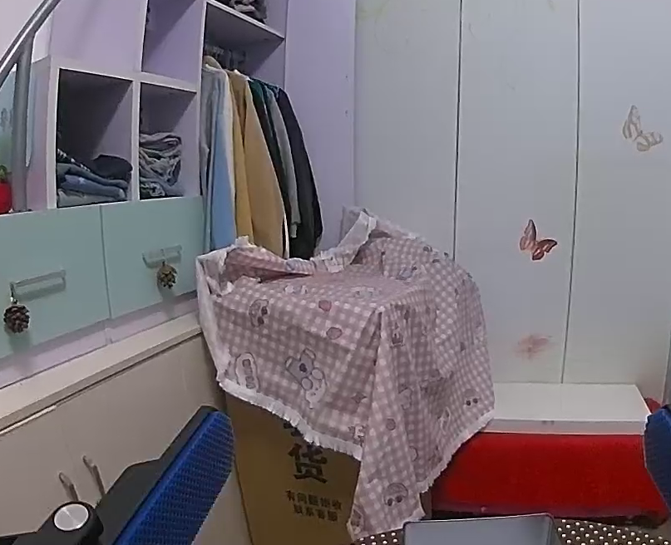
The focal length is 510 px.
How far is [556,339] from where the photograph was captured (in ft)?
5.299

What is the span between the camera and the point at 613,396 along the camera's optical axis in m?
1.461

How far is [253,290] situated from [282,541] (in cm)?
69.3

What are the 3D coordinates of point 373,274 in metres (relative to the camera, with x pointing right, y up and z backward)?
(0.108, -0.006, -1.458)

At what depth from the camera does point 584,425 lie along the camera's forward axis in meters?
1.330

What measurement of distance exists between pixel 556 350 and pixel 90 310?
1424 mm

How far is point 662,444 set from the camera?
3.42 inches

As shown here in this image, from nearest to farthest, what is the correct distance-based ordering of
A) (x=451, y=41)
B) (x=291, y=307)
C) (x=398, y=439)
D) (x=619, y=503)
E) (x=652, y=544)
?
(x=652, y=544) < (x=398, y=439) < (x=291, y=307) < (x=619, y=503) < (x=451, y=41)

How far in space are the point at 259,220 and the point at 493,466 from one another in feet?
3.218

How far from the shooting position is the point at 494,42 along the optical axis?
1529 millimetres

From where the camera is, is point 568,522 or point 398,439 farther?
point 398,439

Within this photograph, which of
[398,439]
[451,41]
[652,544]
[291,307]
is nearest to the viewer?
[652,544]

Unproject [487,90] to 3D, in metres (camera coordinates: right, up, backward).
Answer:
(0.483, 0.601, -1.565)

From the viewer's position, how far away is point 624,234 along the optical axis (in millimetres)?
1474

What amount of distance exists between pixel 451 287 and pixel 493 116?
1.977 ft

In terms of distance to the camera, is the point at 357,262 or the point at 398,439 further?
the point at 357,262

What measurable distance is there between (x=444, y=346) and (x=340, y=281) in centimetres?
32.0

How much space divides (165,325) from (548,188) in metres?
1.216

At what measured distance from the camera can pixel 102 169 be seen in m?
1.038

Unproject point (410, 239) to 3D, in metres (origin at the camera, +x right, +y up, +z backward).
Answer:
(0.236, 0.104, -1.615)

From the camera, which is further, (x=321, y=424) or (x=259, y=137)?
(x=259, y=137)

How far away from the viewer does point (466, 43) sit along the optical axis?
5.130 feet

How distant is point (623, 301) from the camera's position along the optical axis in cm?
150.8
